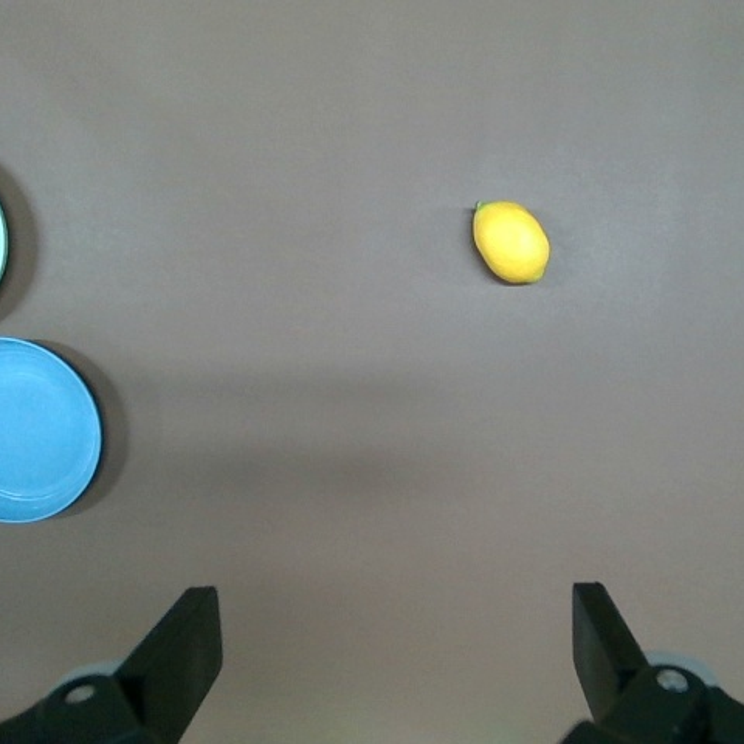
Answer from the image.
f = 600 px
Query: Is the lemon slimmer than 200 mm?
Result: yes
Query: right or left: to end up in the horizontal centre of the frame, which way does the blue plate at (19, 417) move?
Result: right
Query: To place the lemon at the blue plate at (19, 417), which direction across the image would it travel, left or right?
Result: left
